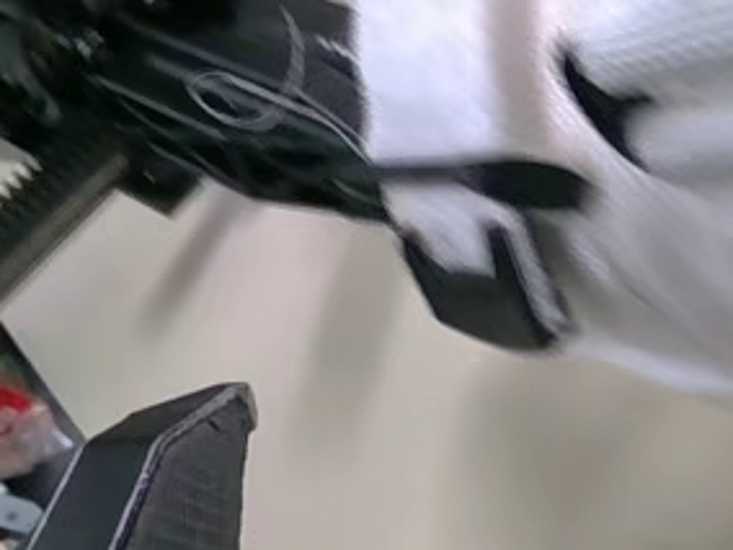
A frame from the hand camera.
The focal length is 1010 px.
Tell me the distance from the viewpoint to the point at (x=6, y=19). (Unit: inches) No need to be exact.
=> approximately 7 inches
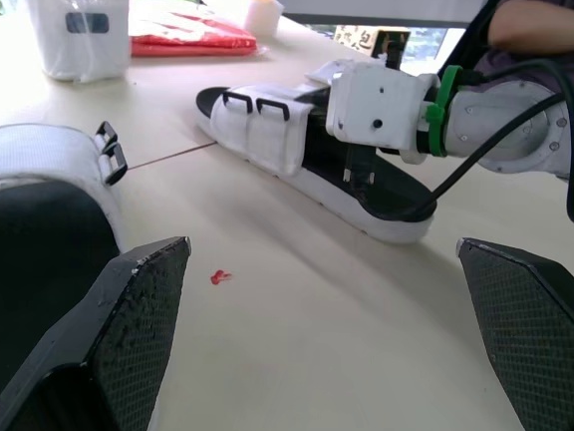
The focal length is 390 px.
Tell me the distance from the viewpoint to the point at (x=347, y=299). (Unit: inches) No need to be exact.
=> approximately 9 inches
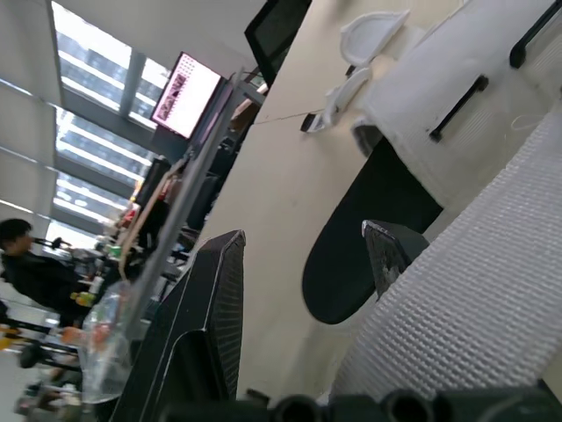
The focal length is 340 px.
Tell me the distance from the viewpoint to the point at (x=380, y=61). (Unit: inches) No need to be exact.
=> approximately 11 inches
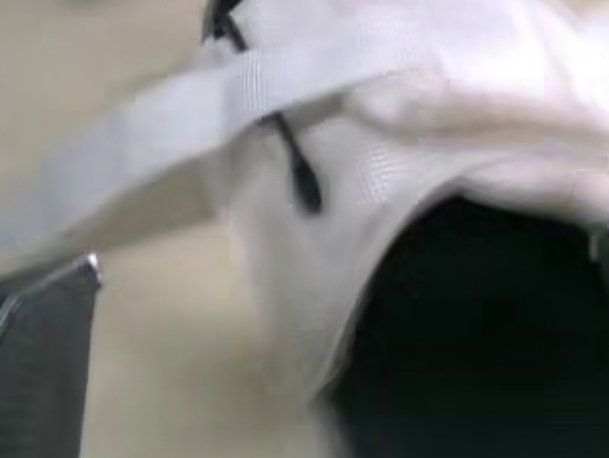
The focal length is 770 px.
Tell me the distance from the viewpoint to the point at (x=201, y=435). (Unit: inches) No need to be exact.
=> approximately 6 inches
